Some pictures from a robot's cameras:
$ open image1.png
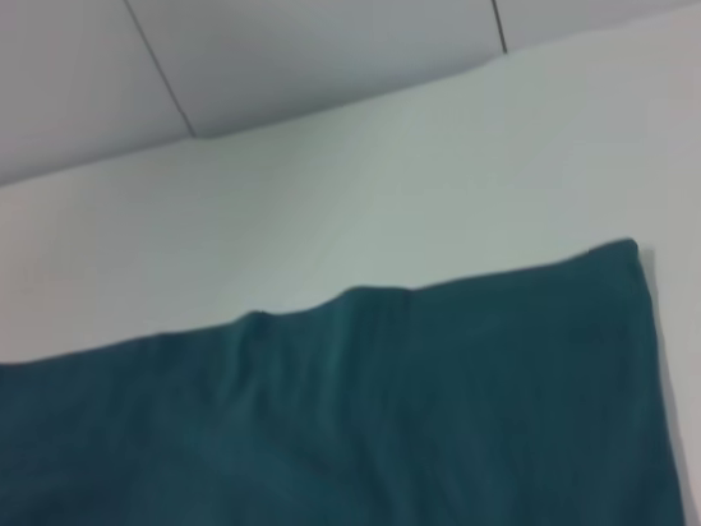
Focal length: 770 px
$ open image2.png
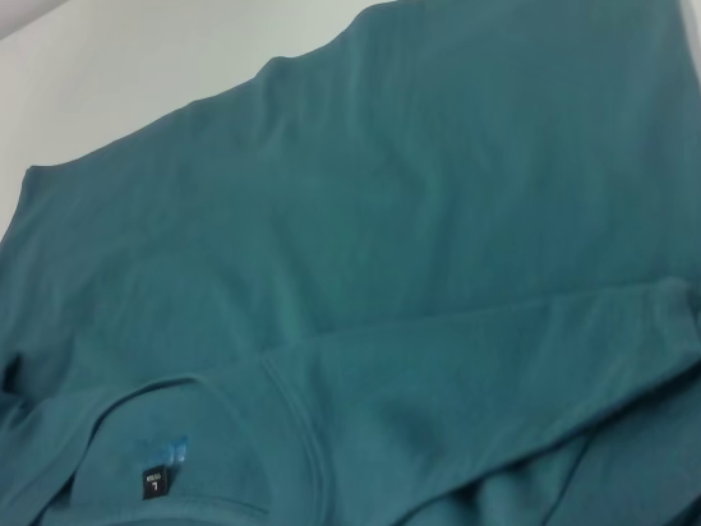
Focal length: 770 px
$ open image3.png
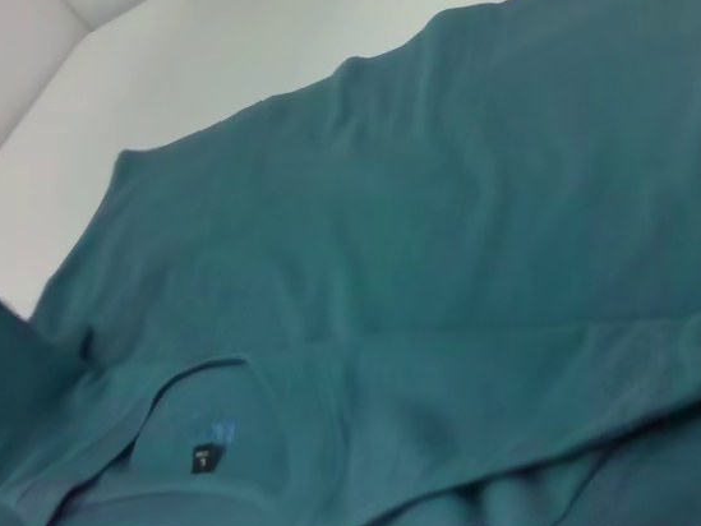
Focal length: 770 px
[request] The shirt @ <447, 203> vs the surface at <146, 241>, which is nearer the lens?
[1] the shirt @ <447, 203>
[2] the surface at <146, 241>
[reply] 1
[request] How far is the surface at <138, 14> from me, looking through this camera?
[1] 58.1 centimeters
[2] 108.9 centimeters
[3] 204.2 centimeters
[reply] 2
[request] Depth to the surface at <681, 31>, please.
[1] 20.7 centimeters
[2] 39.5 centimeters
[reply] 2
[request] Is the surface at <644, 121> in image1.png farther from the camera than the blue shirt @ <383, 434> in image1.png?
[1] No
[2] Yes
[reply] 2
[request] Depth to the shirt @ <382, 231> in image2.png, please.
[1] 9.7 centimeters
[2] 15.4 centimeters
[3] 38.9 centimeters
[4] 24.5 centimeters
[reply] 3
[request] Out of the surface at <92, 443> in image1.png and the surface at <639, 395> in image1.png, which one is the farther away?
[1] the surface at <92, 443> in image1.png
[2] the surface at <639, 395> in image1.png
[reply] 1
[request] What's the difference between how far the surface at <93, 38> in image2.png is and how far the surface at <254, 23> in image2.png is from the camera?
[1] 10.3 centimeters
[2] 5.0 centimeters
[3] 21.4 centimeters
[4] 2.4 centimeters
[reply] 3
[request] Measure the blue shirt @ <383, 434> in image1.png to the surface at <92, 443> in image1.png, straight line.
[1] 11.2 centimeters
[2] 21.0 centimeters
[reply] 2
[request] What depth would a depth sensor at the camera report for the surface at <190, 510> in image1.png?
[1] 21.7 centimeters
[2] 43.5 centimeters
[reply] 2
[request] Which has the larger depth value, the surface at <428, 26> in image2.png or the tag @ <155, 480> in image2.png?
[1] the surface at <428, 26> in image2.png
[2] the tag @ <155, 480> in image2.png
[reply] 1
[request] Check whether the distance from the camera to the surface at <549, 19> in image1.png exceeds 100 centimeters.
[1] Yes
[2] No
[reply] 2
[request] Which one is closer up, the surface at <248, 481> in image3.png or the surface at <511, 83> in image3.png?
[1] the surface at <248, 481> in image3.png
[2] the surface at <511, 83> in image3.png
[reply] 1
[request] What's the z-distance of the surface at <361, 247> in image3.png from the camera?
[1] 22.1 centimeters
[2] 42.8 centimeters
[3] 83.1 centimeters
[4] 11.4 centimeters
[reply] 2
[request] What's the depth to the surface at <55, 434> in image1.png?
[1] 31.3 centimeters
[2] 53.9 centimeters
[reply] 2
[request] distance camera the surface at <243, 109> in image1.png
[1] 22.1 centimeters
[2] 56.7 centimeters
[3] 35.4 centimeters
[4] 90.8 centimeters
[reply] 4
